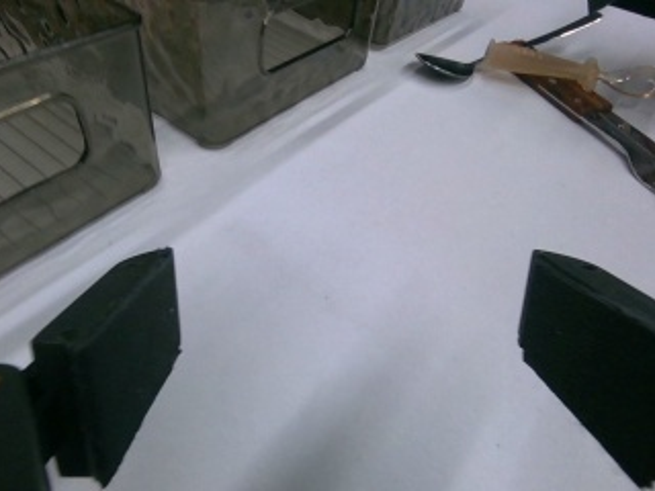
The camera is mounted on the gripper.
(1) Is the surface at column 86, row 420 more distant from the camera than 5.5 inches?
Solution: No
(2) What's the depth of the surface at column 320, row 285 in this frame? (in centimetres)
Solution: Around 18.6 centimetres.
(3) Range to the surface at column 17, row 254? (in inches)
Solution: It's about 6.5 inches away.
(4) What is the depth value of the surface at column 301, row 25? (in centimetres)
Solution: Around 33.3 centimetres.
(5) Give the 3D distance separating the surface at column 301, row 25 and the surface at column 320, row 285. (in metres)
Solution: It's about 0.236 metres.
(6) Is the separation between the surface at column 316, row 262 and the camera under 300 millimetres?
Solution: Yes
